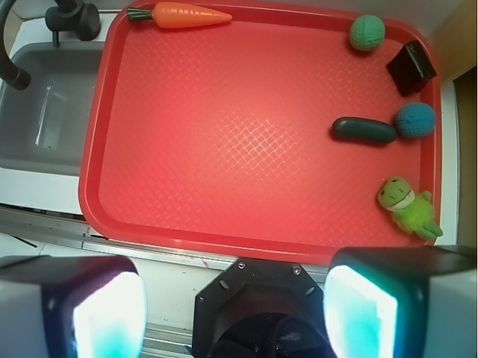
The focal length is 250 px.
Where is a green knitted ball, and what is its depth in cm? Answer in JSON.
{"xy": [367, 33], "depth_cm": 26.6}
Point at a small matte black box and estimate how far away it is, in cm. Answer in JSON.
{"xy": [411, 68], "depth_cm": 25.9}
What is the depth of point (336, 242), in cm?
28.1
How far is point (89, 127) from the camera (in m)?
0.29
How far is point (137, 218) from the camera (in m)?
0.29
